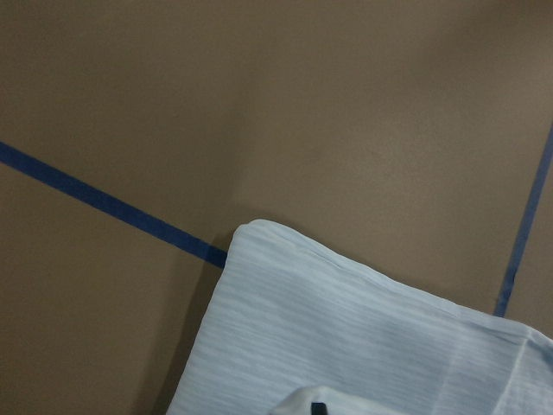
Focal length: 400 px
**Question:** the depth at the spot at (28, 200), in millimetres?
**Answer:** 215 millimetres

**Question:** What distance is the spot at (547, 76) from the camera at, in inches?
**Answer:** 12.9 inches

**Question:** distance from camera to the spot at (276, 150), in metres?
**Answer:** 0.257 metres

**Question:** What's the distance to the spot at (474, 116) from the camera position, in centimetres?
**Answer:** 30.3 centimetres

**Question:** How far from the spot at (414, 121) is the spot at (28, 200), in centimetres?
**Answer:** 25.0 centimetres

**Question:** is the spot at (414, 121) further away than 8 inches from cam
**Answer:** Yes

